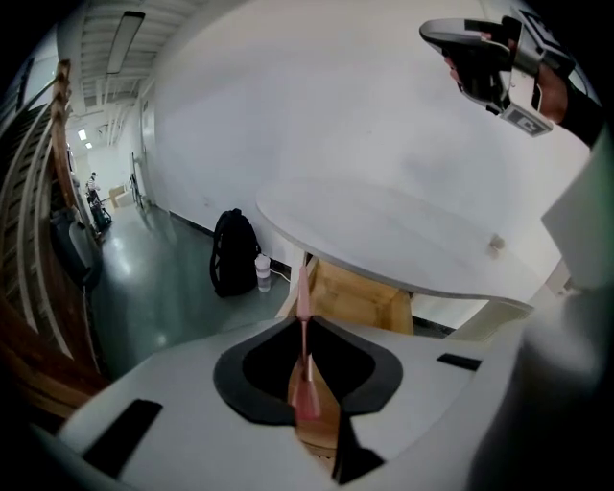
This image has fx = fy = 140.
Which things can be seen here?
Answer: A white tabletop, a black backpack, a bottle, a wooden piece under the table, a wooden railing, ceiling lights, and a hand with another gripper-like device.
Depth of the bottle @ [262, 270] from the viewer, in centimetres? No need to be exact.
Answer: 89 centimetres
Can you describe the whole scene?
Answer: The camera looks past a gripper's black and pinkish parts towards a white table with a rounded edge beside a plain white wall. A black backpack and a pale bottle sit on the shiny greenish floor, and a hallway with a wooden railing runs off to the left. At the upper right, a hand in a dark sleeve holds a black and white device with square printed markers.
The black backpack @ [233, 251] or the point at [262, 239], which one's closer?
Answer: the black backpack @ [233, 251]
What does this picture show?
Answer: A wide-angle view from a gripper shows a white table against a white wall, with a black backpack on the floor and a hallway stretching away to the left.
